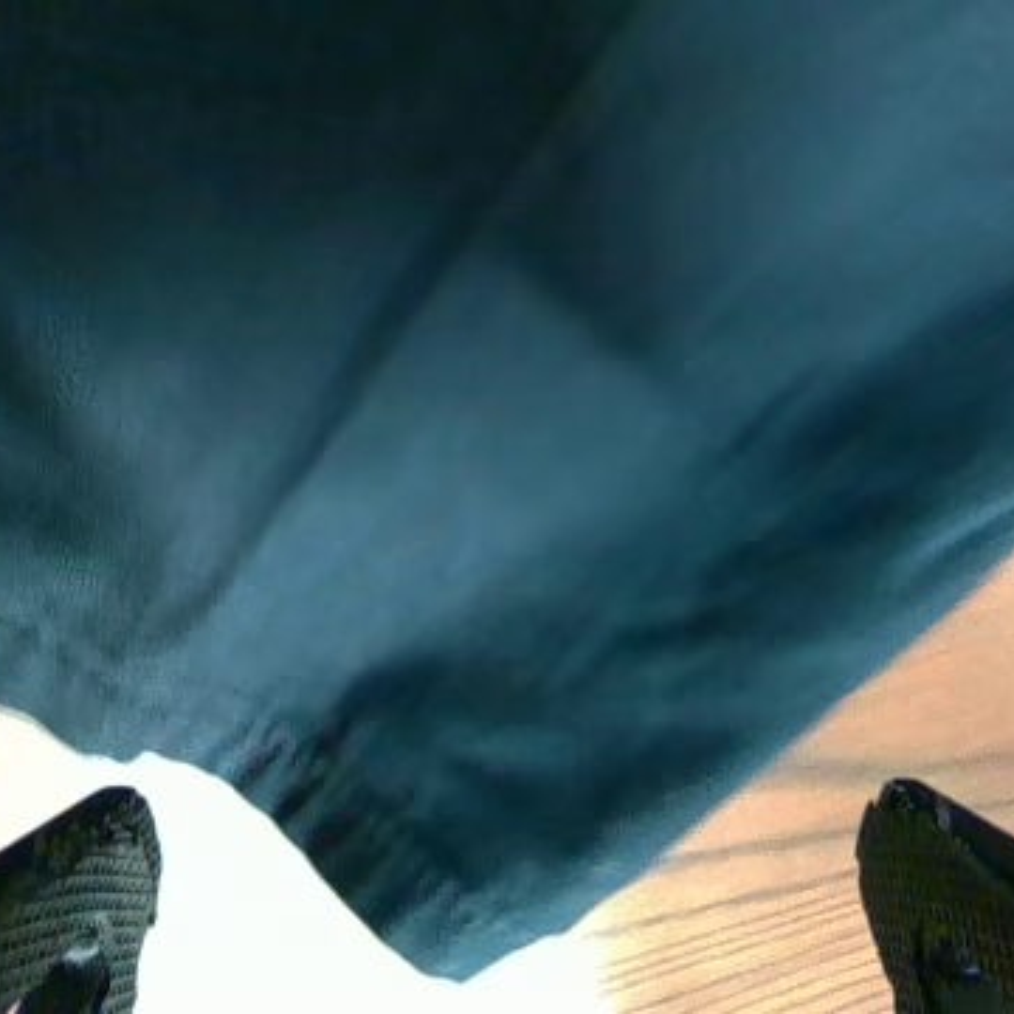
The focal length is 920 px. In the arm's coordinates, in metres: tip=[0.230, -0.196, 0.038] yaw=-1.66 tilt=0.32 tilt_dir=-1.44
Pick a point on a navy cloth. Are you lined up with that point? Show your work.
Navy cloth: at (401, 390)
Going straight down, the gripper lands at: (405, 610)
Offset right in the image ≈ 0.001 m
Offset up in the image ≈ 0.034 m
Image right, in the arm's axes = (cos(yaw), sin(yaw)) = (cos(-1.66), sin(-1.66)) = (-0.089, -0.996)
Image up, in the arm's axes = (-sin(yaw), cos(yaw)) = (0.996, -0.089)
Move = offset right × image right + offset up × image up = 0.001 × (-0.089, -0.996) + 0.034 × (0.996, -0.089) = (0.034, -0.004) m
Target = tip + move = (0.230, -0.196) + (0.034, -0.004) = (0.264, -0.200) m
Length of the move = √(0.034² + (-0.004)²) = 0.034 m
Lined up (within 0.02 m)? 0.034 ≥ 0.02, so no
